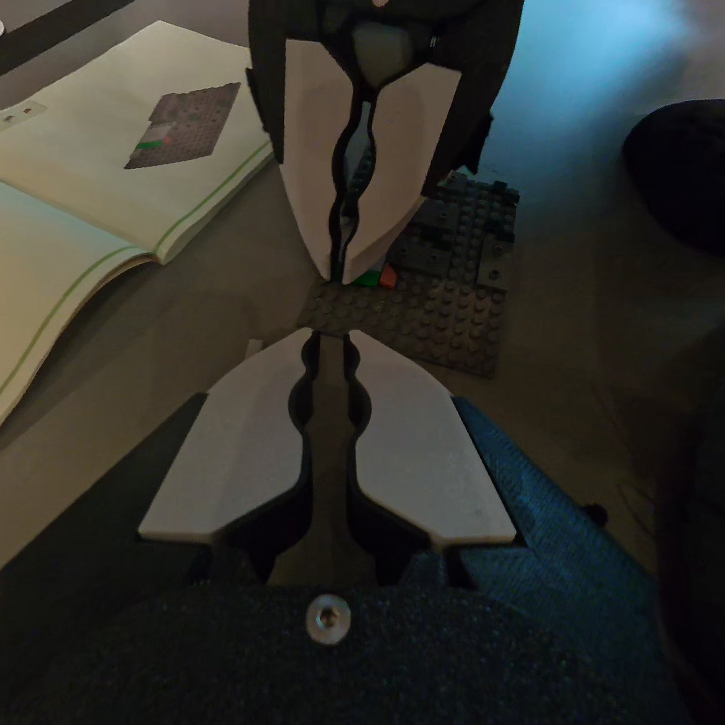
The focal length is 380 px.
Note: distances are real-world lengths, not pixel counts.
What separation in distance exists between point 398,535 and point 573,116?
0.33 meters

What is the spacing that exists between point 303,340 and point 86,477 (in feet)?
0.38

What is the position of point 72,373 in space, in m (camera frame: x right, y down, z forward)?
(-0.136, 0.005, 0.166)

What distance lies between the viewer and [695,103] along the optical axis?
0.846 ft

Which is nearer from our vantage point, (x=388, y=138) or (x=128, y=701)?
(x=128, y=701)

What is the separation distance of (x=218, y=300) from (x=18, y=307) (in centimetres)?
8.7

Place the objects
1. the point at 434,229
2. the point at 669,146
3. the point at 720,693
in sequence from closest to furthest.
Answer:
1. the point at 720,693
2. the point at 434,229
3. the point at 669,146

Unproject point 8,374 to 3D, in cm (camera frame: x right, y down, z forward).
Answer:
(-15.4, 0.5, 15.2)

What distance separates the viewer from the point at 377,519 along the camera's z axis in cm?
6.9

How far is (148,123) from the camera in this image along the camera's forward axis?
241mm

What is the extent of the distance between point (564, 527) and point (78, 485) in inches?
6.76

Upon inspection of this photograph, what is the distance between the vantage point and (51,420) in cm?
15.6

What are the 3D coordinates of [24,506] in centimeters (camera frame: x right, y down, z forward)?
(-13.6, 5.7, 14.1)

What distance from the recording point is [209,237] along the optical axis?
207mm

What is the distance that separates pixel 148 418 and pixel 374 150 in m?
0.15

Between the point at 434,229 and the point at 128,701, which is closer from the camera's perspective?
the point at 128,701

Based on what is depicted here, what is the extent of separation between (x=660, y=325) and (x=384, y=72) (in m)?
0.18

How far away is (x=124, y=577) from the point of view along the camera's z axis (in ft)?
0.18

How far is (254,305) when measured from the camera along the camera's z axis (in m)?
0.19

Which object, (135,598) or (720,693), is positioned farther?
(720,693)

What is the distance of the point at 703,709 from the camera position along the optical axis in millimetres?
135

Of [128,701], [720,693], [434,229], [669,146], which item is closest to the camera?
[128,701]

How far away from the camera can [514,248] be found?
0.22m
